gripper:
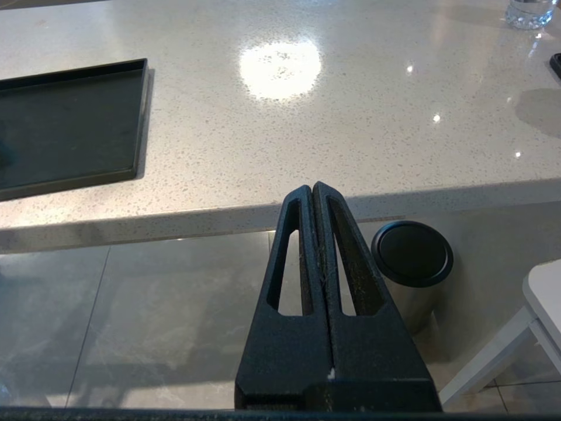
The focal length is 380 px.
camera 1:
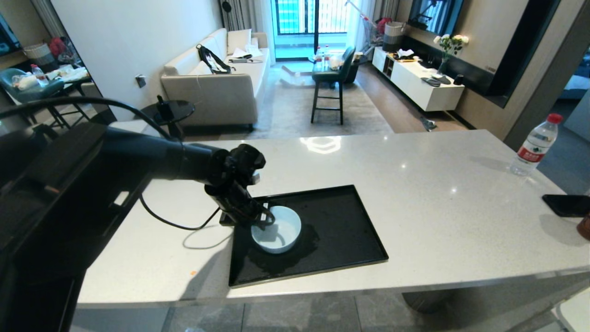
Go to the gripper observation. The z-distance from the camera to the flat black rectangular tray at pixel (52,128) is forty-eight centimetres.
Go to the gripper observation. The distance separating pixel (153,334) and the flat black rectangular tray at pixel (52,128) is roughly eighty-four centimetres.
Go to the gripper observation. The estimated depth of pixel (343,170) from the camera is forty-one centimetres.
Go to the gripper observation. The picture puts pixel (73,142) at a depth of forty-six centimetres.
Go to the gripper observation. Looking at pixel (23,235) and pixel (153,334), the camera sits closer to pixel (23,235).
